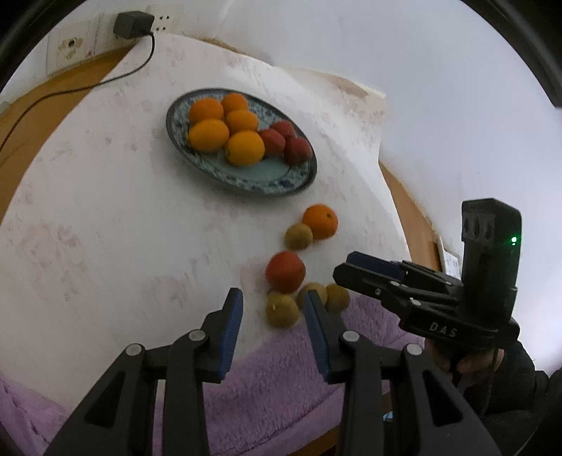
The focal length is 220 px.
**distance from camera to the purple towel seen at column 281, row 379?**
About 12.9 centimetres from the camera.

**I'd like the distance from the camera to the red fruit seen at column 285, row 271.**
About 15.0 centimetres.

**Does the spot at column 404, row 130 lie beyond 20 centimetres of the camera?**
Yes.

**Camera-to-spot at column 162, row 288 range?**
Maybe 12.6 centimetres.

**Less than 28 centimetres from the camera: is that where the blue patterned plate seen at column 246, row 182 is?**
Yes.

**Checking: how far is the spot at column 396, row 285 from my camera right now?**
13.0 centimetres.

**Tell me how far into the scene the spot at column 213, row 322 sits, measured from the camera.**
Estimated at 8.8 centimetres.

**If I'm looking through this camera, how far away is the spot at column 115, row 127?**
Estimated at 14.7 centimetres.

